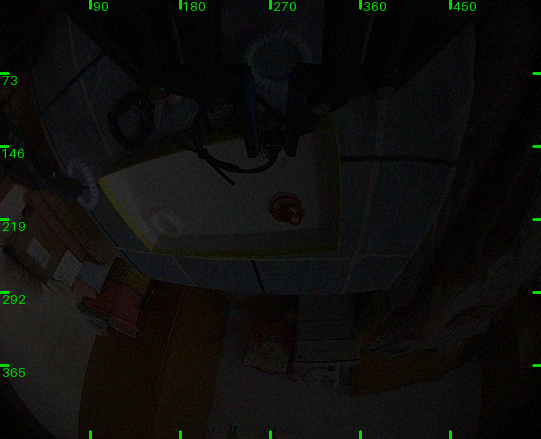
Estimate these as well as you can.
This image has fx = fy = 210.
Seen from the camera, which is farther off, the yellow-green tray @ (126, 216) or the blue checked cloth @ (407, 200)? the yellow-green tray
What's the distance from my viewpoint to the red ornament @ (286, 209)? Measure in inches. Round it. 9 inches
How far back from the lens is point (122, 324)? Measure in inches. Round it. 31 inches
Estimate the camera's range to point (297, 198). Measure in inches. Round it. 9 inches
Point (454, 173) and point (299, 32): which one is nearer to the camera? point (299, 32)
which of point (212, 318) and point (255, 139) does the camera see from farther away point (212, 318)
